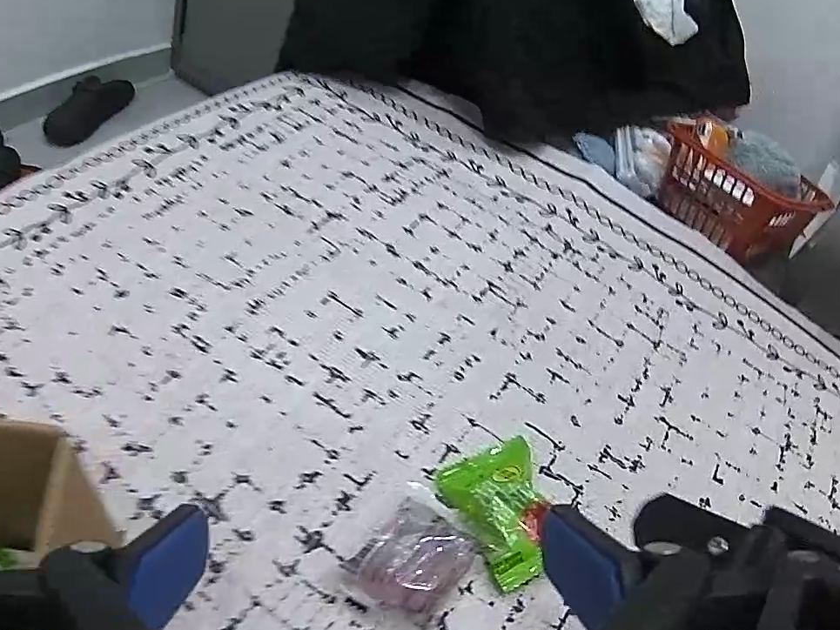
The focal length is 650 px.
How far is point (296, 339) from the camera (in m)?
0.34
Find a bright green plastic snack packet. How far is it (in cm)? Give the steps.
Pixel: (492, 485)
Endpoints: (469, 532), (545, 500)
Size in pixels = √((545 - 469)² + (532 - 500)²) = 82 px
Real size ≈ 3.6 cm
Depth = focal length · real size / size in pixels = 650 · 3.6 / 82 = 28.5 cm
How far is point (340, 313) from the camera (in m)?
0.35
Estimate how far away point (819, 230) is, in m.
0.53
